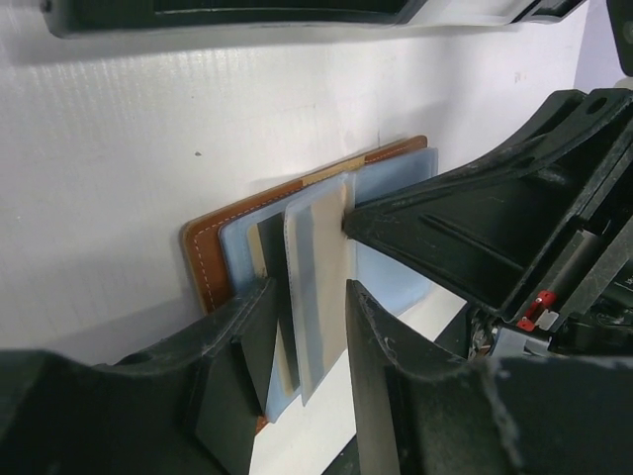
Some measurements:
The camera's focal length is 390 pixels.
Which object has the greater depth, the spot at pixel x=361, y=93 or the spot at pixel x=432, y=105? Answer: The spot at pixel x=432, y=105
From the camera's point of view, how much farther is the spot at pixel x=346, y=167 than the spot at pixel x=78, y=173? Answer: About 8.2 centimetres
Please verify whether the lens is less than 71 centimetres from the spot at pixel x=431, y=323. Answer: Yes
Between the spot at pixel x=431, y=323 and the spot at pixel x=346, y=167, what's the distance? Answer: About 19.7 centimetres
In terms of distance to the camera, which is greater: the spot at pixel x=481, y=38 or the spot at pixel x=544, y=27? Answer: The spot at pixel x=544, y=27
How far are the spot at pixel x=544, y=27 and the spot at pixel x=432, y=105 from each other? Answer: About 24.3 centimetres
